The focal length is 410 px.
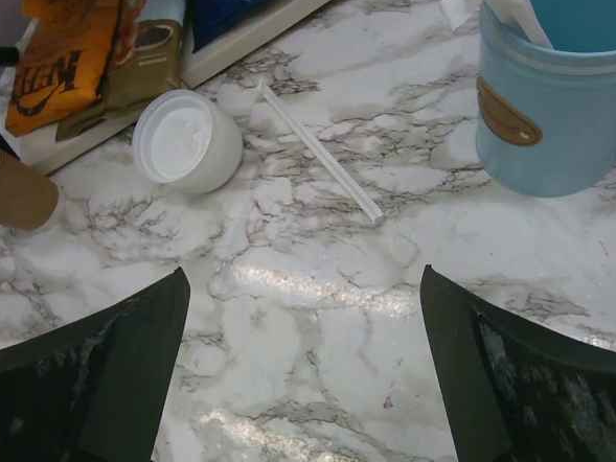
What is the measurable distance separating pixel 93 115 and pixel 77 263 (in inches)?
6.54

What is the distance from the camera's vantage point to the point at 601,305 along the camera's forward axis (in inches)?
10.79

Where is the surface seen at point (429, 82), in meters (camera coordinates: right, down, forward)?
(0.113, -0.139, 0.378)

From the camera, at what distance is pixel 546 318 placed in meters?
0.284

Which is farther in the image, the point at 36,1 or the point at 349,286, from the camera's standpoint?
the point at 36,1

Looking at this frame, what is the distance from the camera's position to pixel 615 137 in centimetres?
24.1

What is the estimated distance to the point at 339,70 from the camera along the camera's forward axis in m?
0.420

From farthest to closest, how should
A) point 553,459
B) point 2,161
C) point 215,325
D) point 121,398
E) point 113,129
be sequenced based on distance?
point 113,129 > point 2,161 > point 215,325 > point 121,398 > point 553,459

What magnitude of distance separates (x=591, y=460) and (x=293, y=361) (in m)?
0.292

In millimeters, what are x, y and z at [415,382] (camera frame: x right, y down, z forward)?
(80, 112, 300)

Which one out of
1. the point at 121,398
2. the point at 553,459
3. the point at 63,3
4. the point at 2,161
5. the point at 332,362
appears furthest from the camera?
the point at 63,3

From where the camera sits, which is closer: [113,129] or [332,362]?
[332,362]

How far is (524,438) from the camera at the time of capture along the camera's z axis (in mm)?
75

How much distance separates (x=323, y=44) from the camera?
438 mm

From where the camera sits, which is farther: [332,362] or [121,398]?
[332,362]

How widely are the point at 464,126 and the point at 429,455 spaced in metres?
0.262

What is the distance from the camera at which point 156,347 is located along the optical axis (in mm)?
122

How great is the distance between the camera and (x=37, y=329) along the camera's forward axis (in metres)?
0.449

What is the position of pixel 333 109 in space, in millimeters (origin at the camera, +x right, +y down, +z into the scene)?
(25, -121, 406)

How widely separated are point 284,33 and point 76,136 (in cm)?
27.1

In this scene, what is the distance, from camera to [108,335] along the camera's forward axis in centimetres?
9.5

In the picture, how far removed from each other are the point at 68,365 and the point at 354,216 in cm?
29.6

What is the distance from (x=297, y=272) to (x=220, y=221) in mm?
102
